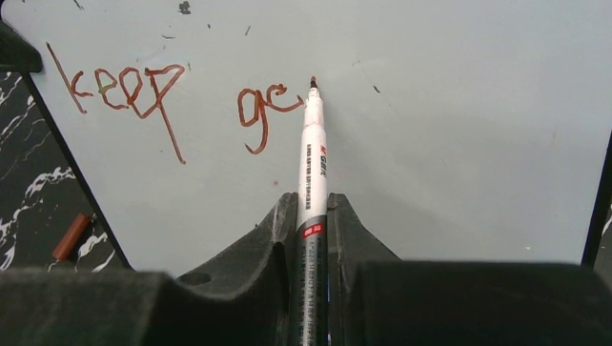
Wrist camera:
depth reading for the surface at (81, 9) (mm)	200
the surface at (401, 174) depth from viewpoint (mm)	197
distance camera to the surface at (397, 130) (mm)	184
